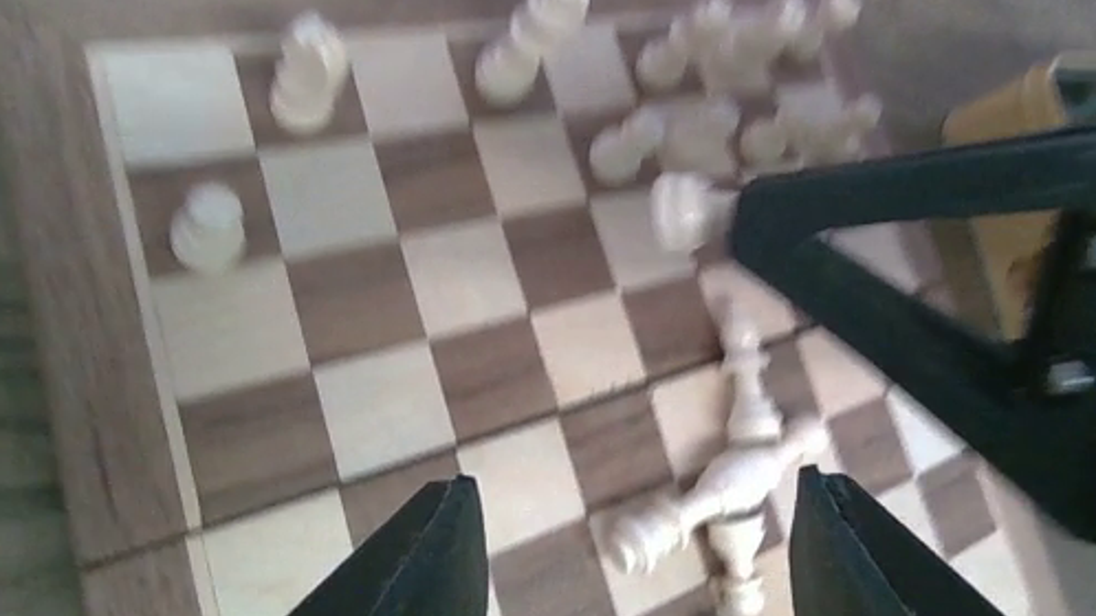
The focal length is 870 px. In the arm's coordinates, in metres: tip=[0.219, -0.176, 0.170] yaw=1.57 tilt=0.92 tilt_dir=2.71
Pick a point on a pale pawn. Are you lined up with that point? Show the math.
Pale pawn: at (738, 480)
Spot straight below the gripper: (350, 546)
Error right in the picture ≈ 0.099 m
Error up in the picture ≈ 0.017 m
Picture right, in the arm's axes = (cos(yaw), sin(yaw)) = (cos(1.57), sin(1.57)) = (0.001, 1.000)
Picture up, in the arm's axes = (-sin(yaw), cos(yaw)) = (-1.000, 0.001)
Move = error right · picture right + error up · picture up = 0.099 · (0.001, 1.000) + 0.017 · (-1.000, 0.001) = (-0.017, 0.099) m
New position = tip + move = (0.219, -0.176) + (-0.017, 0.099) = (0.202, -0.077) m
Length of the move = √((-0.017)² + 0.099²) = 0.100 m
Lined up (within 0.02 m)? 0.100 ≥ 0.02, so no
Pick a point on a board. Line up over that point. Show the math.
Board: at (443, 304)
Spot straight below the gripper: (350, 546)
Error right in the picture ≈ 0.014 m
Error up in the picture ≈ 0.062 m
Picture right, in the arm's axes = (cos(yaw), sin(yaw)) = (cos(1.57), sin(1.57)) = (0.001, 1.000)
Picture up, in the arm's axes = (-sin(yaw), cos(yaw)) = (-1.000, 0.001)
Move = error right · picture right + error up · picture up = 0.014 · (0.001, 1.000) + 0.062 · (-1.000, 0.001) = (-0.062, 0.014) m
New position = tip + move = (0.219, -0.176) + (-0.062, 0.014) = (0.157, -0.162) m
Length of the move = √((-0.062)² + 0.014²) = 0.064 m
Lined up before moving (within 0.02 m)? 0.064 ≥ 0.02, so no
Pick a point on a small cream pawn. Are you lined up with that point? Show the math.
Small cream pawn: at (210, 227)
Spot straight below the gripper: (350, 546)
Error right in the picture ≈ -0.047 m
Error up in the picture ≈ 0.066 m
Picture right, in the arm's axes = (cos(yaw), sin(yaw)) = (cos(1.57), sin(1.57)) = (0.001, 1.000)
Picture up, in the arm's axes = (-sin(yaw), cos(yaw)) = (-1.000, 0.001)
Move = error right · picture right + error up · picture up = -0.047 · (0.001, 1.000) + 0.066 · (-1.000, 0.001) = (-0.066, -0.047) m
New position = tip + move = (0.219, -0.176) + (-0.066, -0.047) = (0.153, -0.223) m
Length of the move = √((-0.066)² + (-0.047)²) = 0.081 m
Lined up (within 0.02 m)? 0.081 ≥ 0.02, so no
